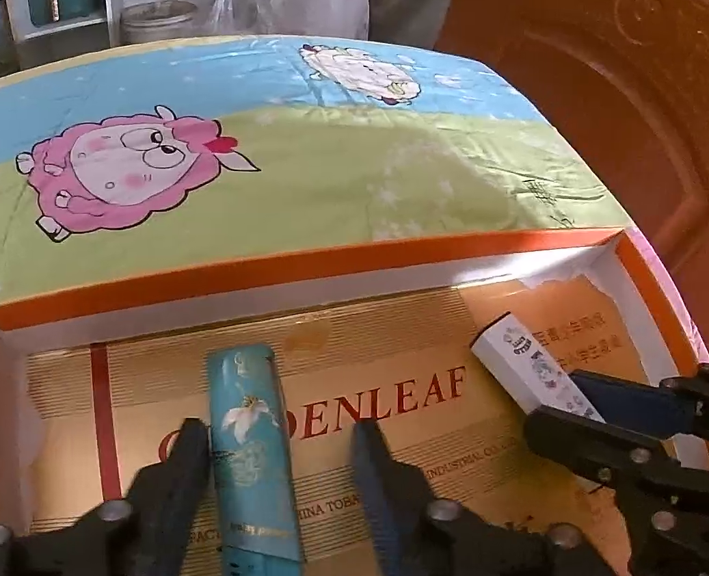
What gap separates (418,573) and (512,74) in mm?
786

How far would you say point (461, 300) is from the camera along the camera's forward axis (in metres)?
0.178

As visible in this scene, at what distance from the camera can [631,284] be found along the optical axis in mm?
200

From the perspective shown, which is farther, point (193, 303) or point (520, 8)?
point (520, 8)

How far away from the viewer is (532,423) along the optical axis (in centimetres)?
13.5

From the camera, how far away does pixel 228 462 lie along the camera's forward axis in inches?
4.19

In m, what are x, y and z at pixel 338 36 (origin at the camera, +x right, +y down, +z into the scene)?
(-0.016, -0.728, 1.062)

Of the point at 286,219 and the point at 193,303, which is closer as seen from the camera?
the point at 193,303

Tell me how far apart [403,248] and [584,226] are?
0.183 metres

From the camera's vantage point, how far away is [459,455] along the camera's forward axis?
0.136 m

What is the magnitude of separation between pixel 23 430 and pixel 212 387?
0.227ft

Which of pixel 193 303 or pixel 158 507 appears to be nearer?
pixel 158 507

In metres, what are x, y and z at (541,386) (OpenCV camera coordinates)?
(0.072, 0.035, 0.145)

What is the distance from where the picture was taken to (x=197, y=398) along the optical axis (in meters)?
0.125

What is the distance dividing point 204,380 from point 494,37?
2.624 feet

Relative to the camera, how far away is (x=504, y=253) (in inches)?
6.91

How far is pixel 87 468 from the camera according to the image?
10.2 centimetres

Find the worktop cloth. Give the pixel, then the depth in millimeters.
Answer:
(320, 165), 215 millimeters

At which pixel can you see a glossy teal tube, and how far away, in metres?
(253,473), 0.105 metres
